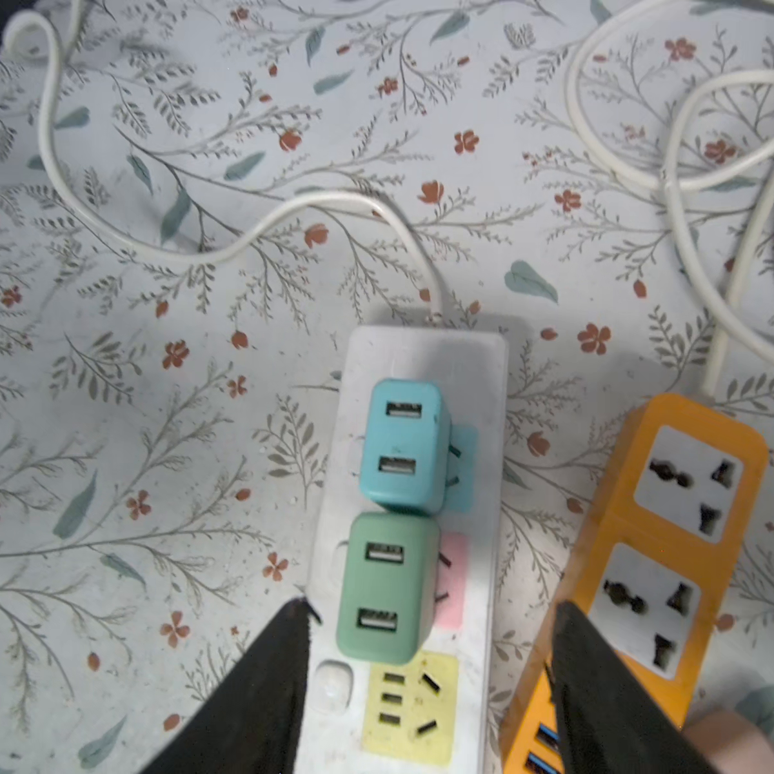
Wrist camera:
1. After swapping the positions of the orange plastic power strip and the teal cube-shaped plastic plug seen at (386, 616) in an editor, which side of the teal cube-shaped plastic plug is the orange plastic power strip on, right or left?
left
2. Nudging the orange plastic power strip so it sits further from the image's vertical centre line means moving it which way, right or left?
right
